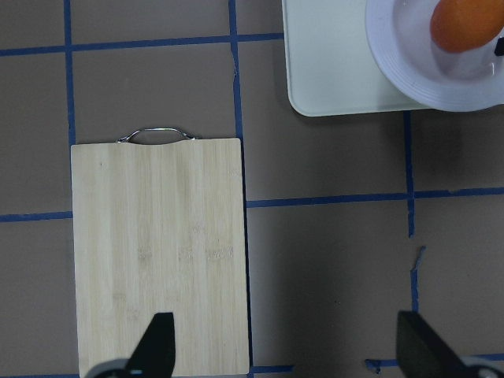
in gripper frame, up/down to the orange? Answer in a sentence. -> According to the wrist camera, the orange sits relative to the claw's center line at 0.210 metres up.
By how much, and which way, is the bamboo cutting board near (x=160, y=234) off to the side of the gripper? Answer in a sentence. -> Measured left/right from the fingertips, the bamboo cutting board sits 0.149 metres left.
How far is the round plate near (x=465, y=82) from my fingertips? Answer in a sentence. -> Measured from the fingertips, the round plate is 0.419 metres away.
Looking down the gripper's axis, how far ahead of the tips is the orange? Answer in a sentence. -> In the pointing direction, the distance still to close between the jaws and the orange is 0.267 metres.
Give me the side offset to the orange, measured from the fingertips. Answer in a sentence. -> The left-right offset of the orange with respect to the end effector is 0.217 metres right.
Determine the axial distance between the fingertips and the bamboo cutting board. Answer in a sentence. -> The axial distance from the jaws to the bamboo cutting board is 0.355 metres.
